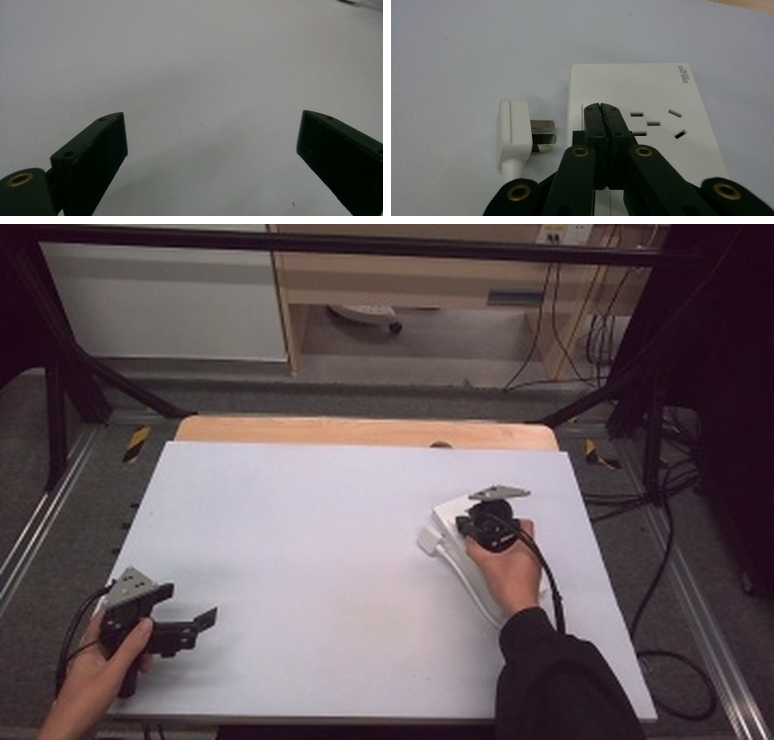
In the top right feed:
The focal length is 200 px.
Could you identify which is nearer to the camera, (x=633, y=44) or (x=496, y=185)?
(x=496, y=185)

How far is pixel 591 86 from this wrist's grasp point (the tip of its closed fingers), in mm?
29

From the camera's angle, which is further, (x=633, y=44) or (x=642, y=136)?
(x=633, y=44)

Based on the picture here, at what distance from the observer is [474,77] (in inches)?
6.60

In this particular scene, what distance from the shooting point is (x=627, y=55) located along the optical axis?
0.177 metres

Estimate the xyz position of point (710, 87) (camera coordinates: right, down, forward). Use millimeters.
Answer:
(104, -16, 158)

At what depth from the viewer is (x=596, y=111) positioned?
0.305 feet

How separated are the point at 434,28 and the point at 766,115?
30.9 centimetres

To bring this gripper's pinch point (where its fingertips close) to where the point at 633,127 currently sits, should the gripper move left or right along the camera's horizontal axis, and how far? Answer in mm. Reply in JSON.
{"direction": "right", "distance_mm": 21}

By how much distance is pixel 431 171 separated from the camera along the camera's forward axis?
12.9 cm

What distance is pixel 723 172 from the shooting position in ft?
0.333

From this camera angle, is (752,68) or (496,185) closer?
(496,185)

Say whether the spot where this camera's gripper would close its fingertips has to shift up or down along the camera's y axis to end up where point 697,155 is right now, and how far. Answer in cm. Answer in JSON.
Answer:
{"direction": "down", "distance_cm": 1.9}

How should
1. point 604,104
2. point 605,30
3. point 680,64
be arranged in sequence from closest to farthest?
point 604,104
point 680,64
point 605,30

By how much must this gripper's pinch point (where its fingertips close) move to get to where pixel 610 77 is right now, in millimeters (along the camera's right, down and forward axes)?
(11, -27, 22)

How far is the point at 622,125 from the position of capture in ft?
0.267

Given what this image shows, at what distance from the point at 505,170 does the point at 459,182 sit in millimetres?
44

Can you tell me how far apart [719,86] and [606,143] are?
0.446 feet

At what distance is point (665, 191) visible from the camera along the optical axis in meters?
0.052

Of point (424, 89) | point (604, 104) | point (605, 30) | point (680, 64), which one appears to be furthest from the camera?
point (605, 30)

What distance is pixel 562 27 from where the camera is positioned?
19.9cm

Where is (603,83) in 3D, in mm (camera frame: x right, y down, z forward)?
(14, -16, 132)

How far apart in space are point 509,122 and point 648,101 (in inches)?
3.33

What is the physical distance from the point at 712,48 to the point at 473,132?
21.5 centimetres

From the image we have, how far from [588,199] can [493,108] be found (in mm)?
126

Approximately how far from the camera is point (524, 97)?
15.6cm

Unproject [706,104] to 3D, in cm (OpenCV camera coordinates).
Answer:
(9.6, -0.3, 15.1)
